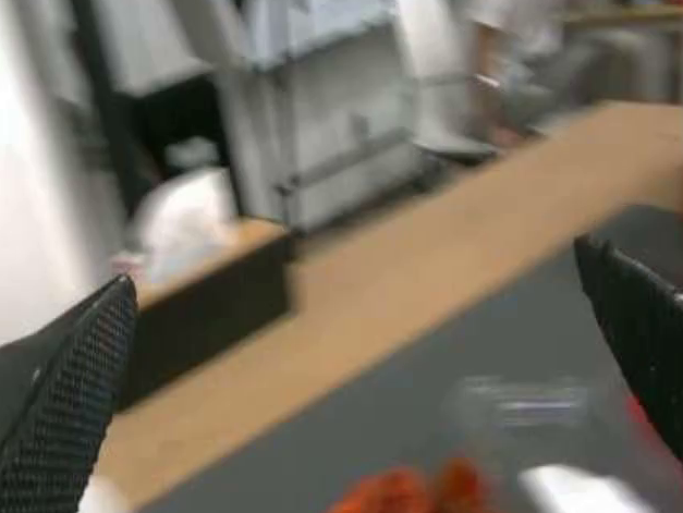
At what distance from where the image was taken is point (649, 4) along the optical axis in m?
1.469

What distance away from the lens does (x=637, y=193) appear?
2.049 ft

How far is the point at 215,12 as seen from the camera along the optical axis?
102.6 centimetres

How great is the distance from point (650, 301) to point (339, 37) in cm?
280.1

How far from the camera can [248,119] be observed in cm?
268.5

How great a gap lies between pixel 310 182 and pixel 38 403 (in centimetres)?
287.8

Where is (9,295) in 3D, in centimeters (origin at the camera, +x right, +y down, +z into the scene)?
(-34.1, 3.0, 52.2)

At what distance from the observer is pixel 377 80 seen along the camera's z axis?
298.3 cm

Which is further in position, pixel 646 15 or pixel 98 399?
pixel 646 15

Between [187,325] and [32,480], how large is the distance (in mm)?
502

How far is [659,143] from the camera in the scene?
0.724 metres

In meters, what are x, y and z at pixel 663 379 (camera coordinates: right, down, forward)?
(0.055, 0.016, 0.095)

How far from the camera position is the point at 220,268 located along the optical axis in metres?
0.572

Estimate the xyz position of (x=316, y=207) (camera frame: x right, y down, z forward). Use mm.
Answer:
(-144, -209, 2985)

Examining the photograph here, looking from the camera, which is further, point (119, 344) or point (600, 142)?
point (600, 142)

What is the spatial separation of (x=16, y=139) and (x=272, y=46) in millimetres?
2055

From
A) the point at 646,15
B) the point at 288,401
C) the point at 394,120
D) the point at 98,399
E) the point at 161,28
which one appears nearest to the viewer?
the point at 98,399

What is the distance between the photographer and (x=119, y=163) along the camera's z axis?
69.6 centimetres

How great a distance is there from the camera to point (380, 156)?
310.9cm

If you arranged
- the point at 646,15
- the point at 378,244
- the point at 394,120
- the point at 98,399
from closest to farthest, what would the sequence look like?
the point at 98,399, the point at 378,244, the point at 646,15, the point at 394,120

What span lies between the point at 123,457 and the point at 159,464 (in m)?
0.046

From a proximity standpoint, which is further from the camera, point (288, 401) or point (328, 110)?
point (328, 110)

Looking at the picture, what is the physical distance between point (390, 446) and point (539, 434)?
0.115m
